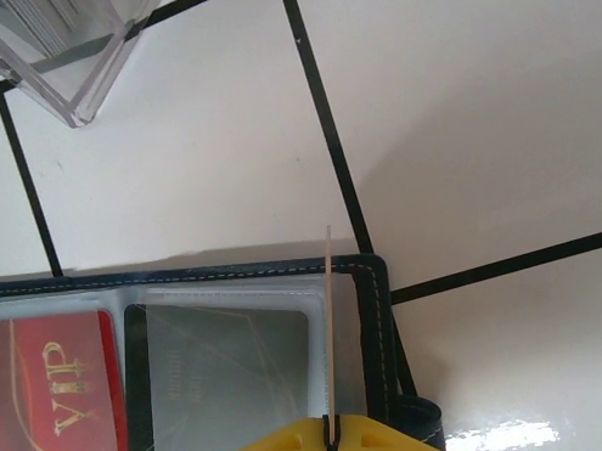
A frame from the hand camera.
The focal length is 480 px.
Suppose wrapping paper unrolled sideways across the frame reached the red card seen at (44, 422) first and the grey card seen at (226, 373) second. Which edge, right or left, did it start at?
A) left
B) right
A

If you trim the photo inward from its left edge, which gets cut off first, the grey card seen at (226, 373) or the red card seen at (44, 422)?
A) the grey card
B) the red card
B

